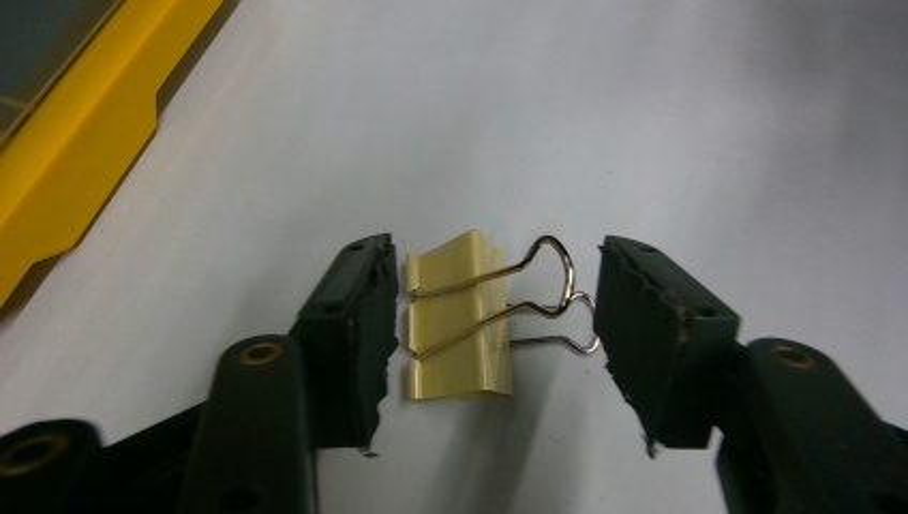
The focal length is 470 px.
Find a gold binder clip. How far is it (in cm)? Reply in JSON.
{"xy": [461, 343], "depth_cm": 11.7}
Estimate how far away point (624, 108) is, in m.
0.161
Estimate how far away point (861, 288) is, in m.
0.137
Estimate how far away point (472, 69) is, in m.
0.168
